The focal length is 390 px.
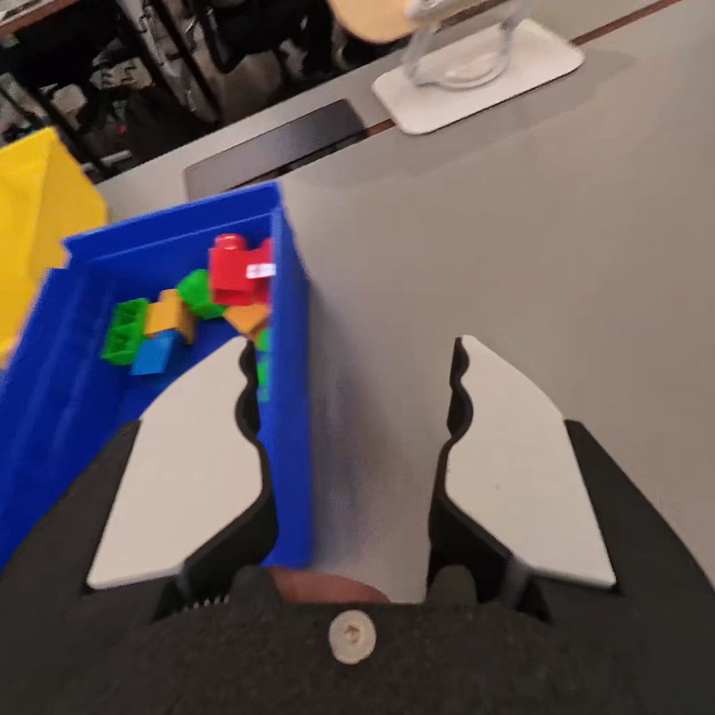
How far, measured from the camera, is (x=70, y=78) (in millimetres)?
2059

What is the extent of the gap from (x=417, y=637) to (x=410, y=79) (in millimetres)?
619

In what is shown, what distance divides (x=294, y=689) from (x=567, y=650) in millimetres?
33

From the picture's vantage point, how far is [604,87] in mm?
434

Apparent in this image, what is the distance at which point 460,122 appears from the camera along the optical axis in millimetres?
467

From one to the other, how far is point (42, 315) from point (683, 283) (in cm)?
50.7

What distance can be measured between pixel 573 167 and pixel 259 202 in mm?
306

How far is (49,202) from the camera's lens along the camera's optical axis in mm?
425

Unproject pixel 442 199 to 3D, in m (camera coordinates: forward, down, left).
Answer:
(0.409, -0.164, -0.089)

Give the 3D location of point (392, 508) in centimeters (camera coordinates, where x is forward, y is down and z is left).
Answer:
(27.0, 10.7, -2.4)

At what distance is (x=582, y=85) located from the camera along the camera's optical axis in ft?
1.46

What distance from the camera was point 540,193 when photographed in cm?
38.1

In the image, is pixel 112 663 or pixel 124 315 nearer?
pixel 112 663

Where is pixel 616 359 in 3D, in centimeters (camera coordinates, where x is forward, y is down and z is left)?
(28.3, 0.2, -18.9)

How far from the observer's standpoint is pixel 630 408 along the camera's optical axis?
10.39 inches

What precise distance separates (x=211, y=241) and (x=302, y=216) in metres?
0.13

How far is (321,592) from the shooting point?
138mm

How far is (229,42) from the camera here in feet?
4.63

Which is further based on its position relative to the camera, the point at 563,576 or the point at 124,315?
the point at 124,315

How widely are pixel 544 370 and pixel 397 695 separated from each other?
285mm
